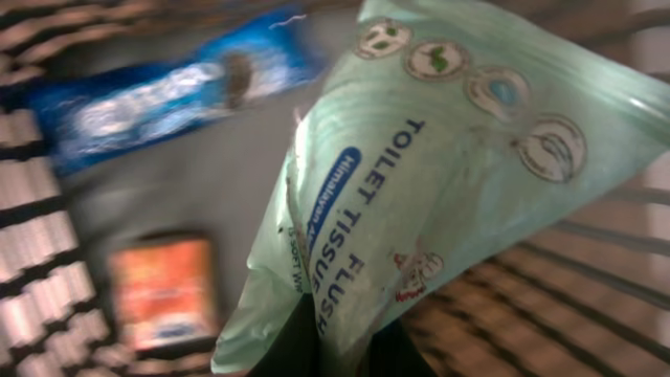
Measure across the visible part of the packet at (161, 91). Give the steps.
True size ≈ 18.6 cm
Edges: (44, 132), (305, 43)
Size in the image = √((305 − 44)² + (132 − 43)²) = 276 px
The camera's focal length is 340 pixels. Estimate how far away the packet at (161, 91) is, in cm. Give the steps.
Distance = focal length × true size ÷ size in the image = 340 × 18.6 ÷ 276 = 22.9 cm
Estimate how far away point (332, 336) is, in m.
0.068
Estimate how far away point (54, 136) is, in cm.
22.1
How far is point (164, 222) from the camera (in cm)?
26.0
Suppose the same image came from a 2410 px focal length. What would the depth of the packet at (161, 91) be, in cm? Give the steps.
Distance = focal length × true size ÷ size in the image = 2410 × 18.6 ÷ 276 = 162.4 cm
